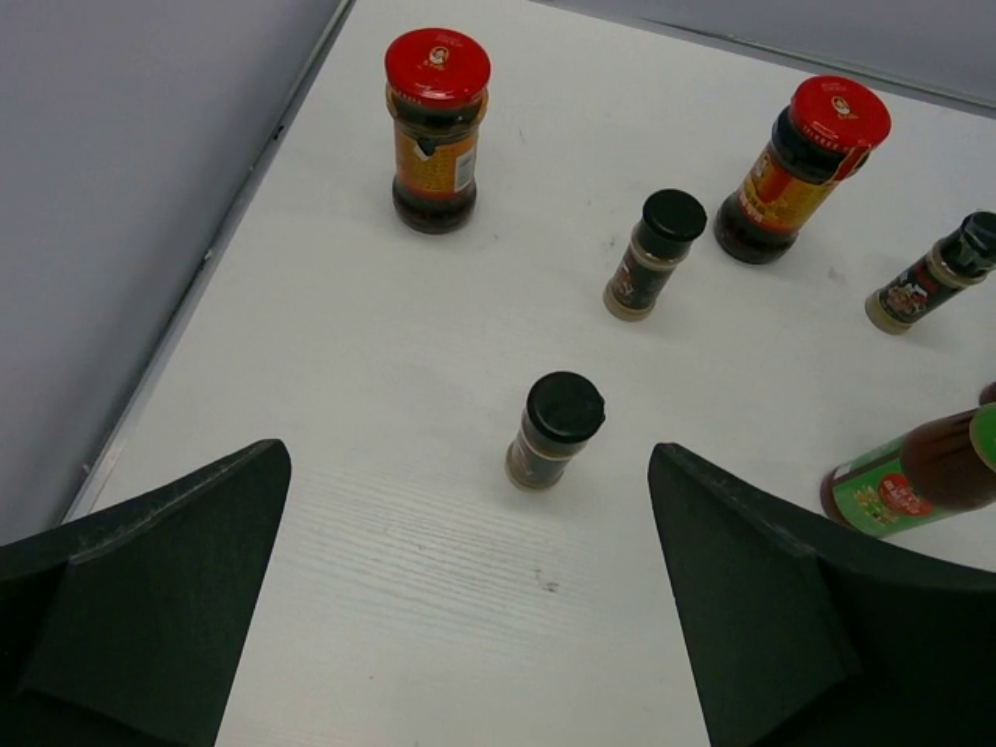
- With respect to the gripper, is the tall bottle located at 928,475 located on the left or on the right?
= right
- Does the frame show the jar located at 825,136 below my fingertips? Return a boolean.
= False
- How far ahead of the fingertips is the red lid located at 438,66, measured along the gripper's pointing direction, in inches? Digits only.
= 12.0
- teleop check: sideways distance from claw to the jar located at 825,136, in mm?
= right: 217
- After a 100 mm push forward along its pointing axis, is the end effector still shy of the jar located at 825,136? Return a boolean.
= True
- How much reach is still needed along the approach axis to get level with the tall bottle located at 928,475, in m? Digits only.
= 0.091
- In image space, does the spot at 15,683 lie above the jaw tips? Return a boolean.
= False
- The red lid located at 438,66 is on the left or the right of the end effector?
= left
